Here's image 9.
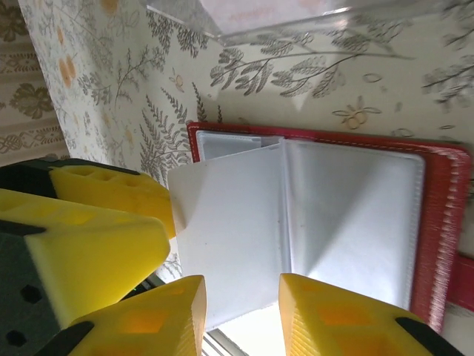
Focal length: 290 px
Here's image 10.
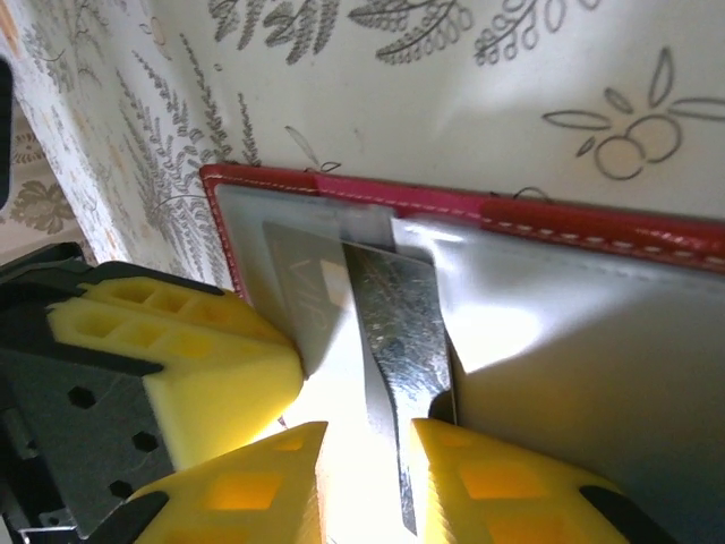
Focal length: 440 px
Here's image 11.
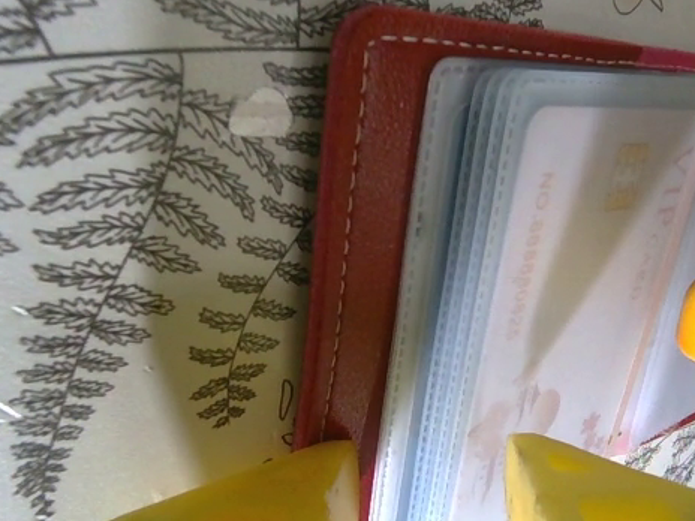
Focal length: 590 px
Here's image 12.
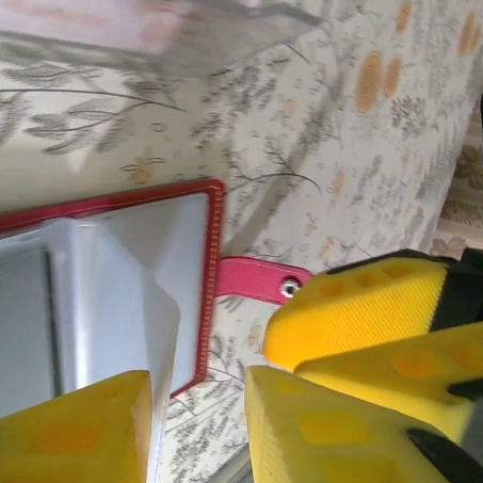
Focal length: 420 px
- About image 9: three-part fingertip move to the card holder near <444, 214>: 6.9 centimetres right; 1.9 centimetres up; 1.4 centimetres forward
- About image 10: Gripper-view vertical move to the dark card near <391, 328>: up
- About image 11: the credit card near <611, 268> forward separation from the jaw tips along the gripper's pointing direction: 2.6 centimetres
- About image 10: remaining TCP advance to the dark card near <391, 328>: 0.7 centimetres
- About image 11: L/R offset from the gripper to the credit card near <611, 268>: 3.3 centimetres right
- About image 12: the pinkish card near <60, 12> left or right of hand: left
